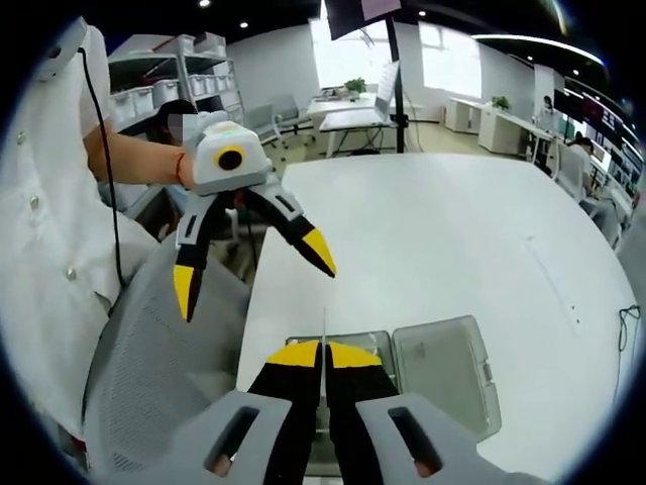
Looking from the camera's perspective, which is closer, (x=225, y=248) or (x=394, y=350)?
(x=394, y=350)

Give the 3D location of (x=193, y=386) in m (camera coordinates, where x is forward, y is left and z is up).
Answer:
(0.197, 0.171, -0.183)

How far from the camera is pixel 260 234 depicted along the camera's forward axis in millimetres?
1099

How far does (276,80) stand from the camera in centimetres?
310.7

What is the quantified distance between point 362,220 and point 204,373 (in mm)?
392

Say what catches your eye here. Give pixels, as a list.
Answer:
- divider (324,325)

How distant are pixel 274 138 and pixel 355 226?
8.616ft

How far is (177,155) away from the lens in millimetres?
229

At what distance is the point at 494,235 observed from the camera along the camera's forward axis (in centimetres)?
34.2

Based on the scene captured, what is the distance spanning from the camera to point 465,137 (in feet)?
10.02

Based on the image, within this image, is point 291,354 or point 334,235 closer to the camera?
point 291,354

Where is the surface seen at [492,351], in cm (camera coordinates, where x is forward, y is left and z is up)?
(19.7, -22.9, -14.1)

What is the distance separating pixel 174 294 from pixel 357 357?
25.2 centimetres

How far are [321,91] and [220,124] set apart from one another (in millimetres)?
4357

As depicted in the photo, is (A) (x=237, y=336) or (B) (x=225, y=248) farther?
(B) (x=225, y=248)

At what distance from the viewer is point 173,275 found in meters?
0.23

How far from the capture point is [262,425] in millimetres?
42

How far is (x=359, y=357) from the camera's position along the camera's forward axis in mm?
91
